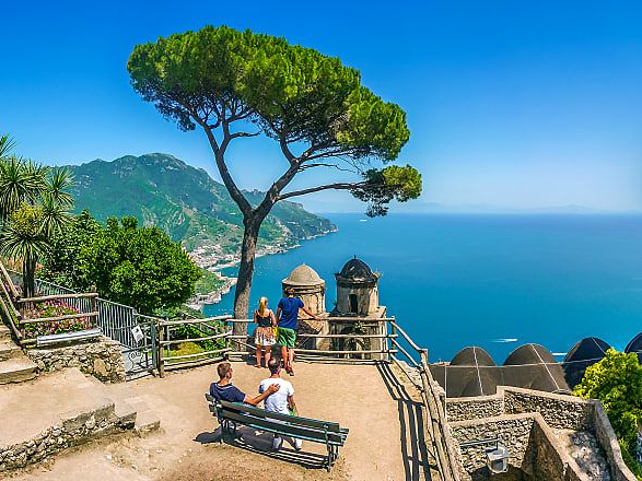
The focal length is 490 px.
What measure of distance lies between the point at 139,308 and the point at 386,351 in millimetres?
9463

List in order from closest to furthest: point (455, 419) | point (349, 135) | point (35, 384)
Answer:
point (35, 384) < point (455, 419) < point (349, 135)

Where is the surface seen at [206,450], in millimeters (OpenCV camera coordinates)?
(-1714, 3146, 7417)

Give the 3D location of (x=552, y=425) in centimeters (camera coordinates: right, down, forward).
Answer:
(650, 519, 1380)

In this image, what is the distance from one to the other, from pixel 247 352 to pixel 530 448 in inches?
318

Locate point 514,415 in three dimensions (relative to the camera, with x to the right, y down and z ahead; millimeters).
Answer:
(5244, 4750, 13346)

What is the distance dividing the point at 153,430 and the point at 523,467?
33.8 ft

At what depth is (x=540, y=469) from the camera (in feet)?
42.1

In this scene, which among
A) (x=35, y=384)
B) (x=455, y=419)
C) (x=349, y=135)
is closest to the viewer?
(x=35, y=384)

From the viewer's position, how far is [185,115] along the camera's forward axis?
20.1 metres

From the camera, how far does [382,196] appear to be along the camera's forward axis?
21.0 meters

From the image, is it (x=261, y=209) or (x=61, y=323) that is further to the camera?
(x=261, y=209)

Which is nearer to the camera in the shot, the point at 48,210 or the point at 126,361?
the point at 126,361

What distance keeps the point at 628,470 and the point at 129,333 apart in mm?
12977

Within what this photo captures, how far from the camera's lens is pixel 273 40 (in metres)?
18.5

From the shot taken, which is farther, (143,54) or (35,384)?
(143,54)

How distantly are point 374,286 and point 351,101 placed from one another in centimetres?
881

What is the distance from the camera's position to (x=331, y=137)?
1950 centimetres

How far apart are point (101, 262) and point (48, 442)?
11.2 m

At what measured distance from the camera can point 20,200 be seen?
15.5 metres

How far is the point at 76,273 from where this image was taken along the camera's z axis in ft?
59.1

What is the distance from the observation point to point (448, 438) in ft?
27.6

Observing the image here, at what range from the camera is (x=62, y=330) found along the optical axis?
937 centimetres
